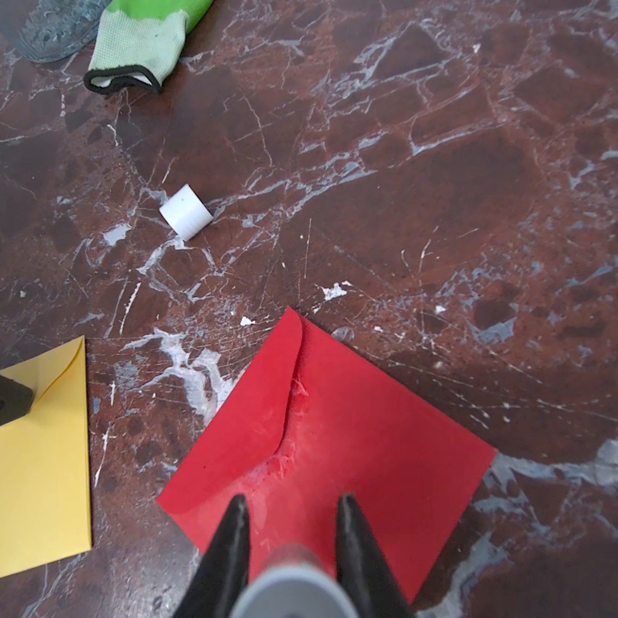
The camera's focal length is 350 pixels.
the white cap at (186,215) physical width: 2.2 cm.
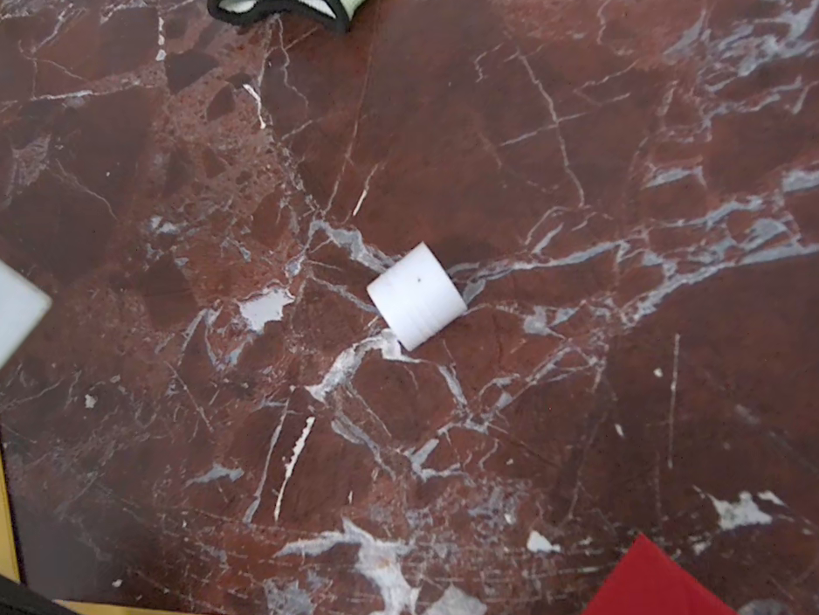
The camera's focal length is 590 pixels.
the small white plastic cap at (414,293) physical width: 2.2 cm.
